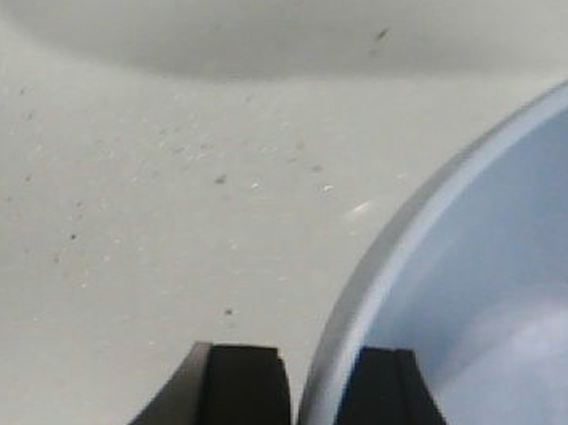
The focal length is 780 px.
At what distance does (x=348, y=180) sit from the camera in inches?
8.61

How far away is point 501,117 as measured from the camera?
0.724 feet

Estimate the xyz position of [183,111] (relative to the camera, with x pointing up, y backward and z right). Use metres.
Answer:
(0.028, -0.219, -0.028)

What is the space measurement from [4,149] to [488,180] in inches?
5.54

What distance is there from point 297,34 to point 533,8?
0.220 feet

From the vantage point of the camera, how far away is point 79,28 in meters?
0.220

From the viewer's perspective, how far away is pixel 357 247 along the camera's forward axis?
0.715 feet

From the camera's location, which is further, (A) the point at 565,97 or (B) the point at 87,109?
(B) the point at 87,109

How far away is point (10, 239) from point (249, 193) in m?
0.066

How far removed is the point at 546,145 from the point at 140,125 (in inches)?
4.82

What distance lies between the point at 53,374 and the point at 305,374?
2.69 inches

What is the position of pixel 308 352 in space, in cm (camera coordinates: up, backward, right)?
(-3.9, -21.6, 0.7)

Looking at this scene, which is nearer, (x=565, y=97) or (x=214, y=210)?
(x=565, y=97)

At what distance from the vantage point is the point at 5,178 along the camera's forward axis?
0.217m

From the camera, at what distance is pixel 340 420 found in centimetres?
9.7

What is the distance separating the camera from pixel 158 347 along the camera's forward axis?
0.709 feet

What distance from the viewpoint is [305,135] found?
219 mm

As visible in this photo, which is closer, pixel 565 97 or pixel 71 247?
pixel 565 97

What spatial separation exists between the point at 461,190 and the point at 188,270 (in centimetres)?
10.6

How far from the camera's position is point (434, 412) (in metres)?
0.099

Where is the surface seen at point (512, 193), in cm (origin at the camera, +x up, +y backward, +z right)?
(0.3, -13.6, 4.0)
